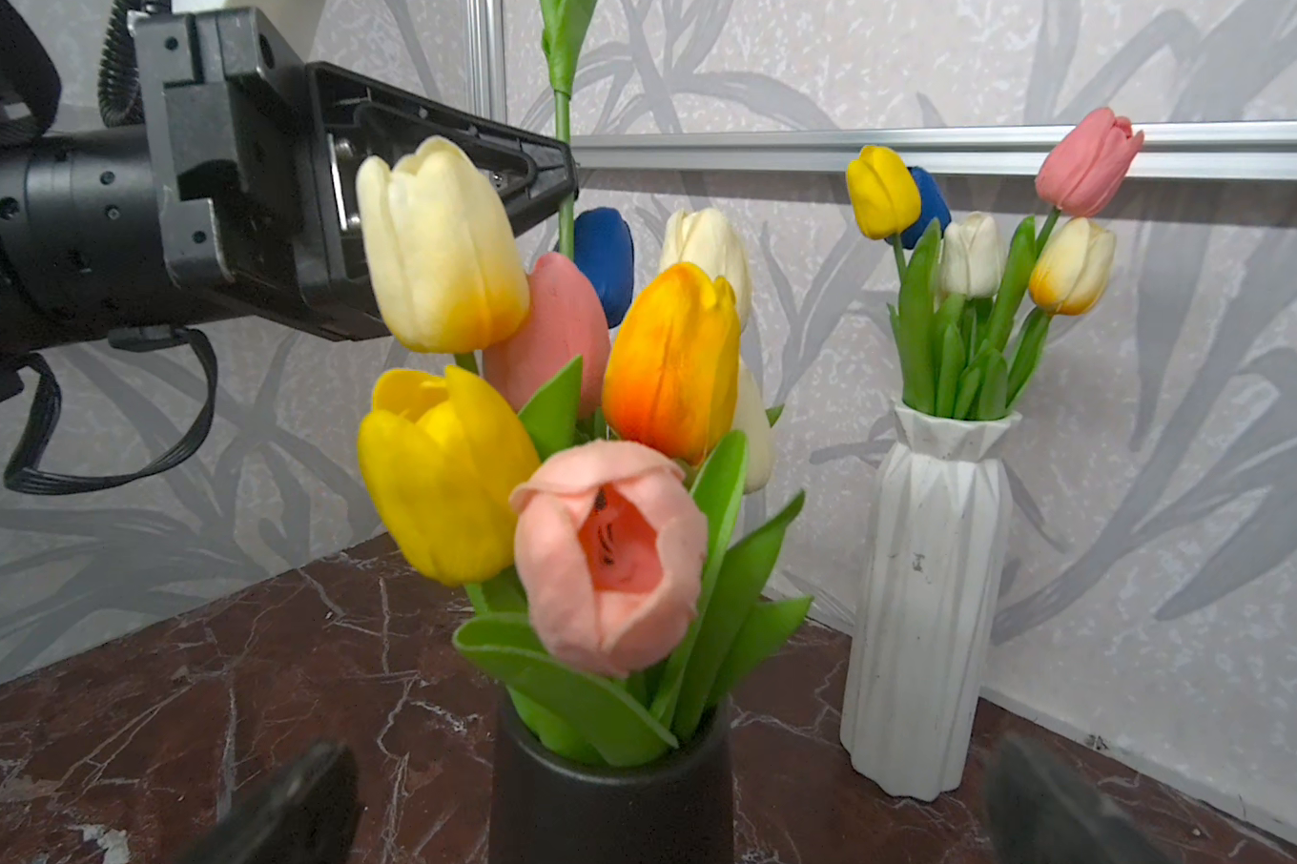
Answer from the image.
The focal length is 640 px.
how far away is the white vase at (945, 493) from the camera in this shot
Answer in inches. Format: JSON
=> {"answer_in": 14.4}
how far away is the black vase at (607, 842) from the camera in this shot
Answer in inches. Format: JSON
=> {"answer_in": 6.8}
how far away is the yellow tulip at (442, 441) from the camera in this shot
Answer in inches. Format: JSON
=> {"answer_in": 4.7}
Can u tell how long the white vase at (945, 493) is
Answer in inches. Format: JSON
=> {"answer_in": 9.4}
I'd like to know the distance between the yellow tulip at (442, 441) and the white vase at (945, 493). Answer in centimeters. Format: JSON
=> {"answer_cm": 32.2}
